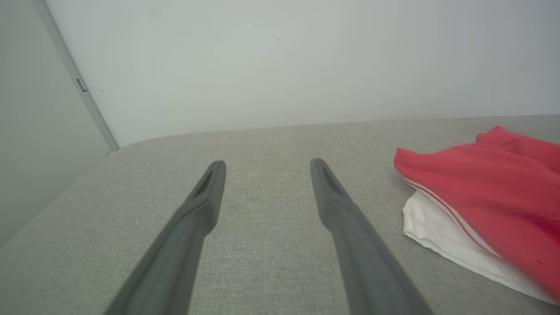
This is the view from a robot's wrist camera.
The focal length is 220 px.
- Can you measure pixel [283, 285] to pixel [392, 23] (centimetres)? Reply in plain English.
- The vector from pixel [283, 285] to pixel [392, 23] has a length of 59.4 centimetres.
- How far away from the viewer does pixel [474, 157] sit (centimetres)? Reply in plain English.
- The z-distance from the camera to pixel [474, 157] is 20.4 centimetres.
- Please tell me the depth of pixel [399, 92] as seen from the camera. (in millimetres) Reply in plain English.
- From the viewpoint of this photo, pixel [399, 92] is 586 millimetres away.
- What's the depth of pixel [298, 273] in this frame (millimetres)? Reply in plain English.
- Relative to the camera, pixel [298, 273] sits at a depth of 187 millimetres.
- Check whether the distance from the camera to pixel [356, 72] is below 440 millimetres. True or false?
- false
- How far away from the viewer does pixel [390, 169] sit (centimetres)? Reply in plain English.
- The estimated depth of pixel [390, 169] from the camera is 29.2 centimetres.
